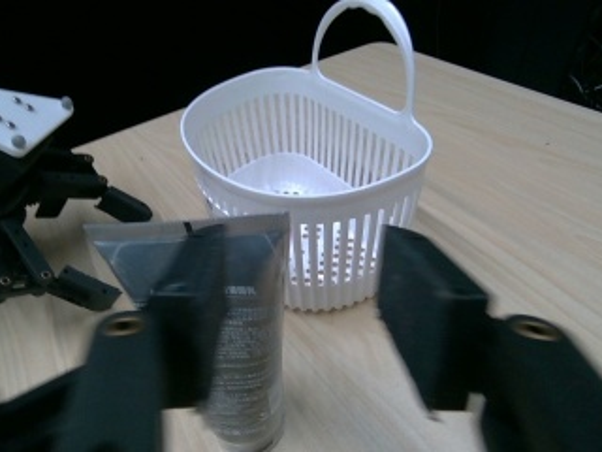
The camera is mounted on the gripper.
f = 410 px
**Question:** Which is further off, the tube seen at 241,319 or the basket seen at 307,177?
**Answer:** basket

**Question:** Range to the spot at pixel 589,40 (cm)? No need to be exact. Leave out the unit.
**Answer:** 132

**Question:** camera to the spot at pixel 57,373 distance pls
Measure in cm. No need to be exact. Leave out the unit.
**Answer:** 24

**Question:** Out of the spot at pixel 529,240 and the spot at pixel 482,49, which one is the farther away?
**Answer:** spot at pixel 482,49

